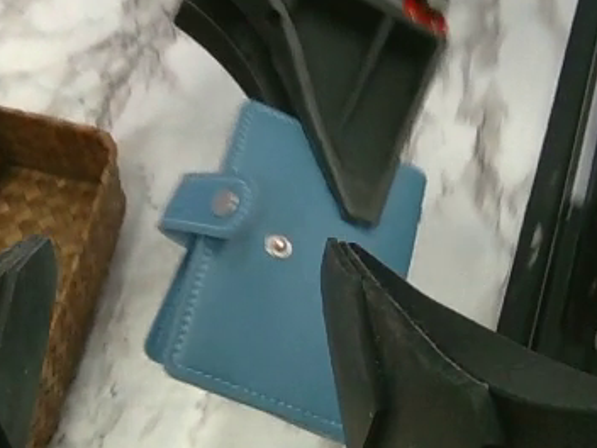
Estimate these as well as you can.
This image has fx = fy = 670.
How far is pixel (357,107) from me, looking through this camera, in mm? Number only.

247

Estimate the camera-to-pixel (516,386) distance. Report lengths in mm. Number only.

77

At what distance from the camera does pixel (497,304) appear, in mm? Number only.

481

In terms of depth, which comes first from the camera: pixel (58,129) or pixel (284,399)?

pixel (284,399)

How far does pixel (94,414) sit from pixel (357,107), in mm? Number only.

270

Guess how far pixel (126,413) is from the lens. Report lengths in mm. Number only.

410

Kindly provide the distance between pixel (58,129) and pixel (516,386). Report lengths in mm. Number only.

379

